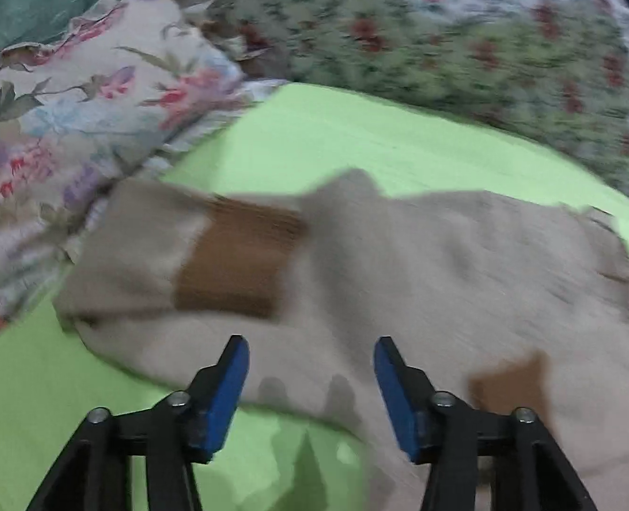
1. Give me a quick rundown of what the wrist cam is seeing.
A beige garment with brown patches is spread over a bright green sheet, with floral fabrics bunched up behind it. Two black gripper fingers with blue pads reach in from the bottom edge. The image is a bit blurry.
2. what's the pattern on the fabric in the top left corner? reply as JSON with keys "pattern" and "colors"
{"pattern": "floral", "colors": ["white", "pink", "blue", "purple", "green"]}
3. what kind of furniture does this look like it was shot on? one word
Bed
4. Pixel x=95, y=230: less than 13 centimeters from camera? Answer yes or no.
No.
5. Range to the beige garment at x=435, y=281?
Somewhere near 18.7 centimeters.
6. Give me the range from the camera to the green sheet at x=365, y=138.
Estimated at 25.8 centimeters.
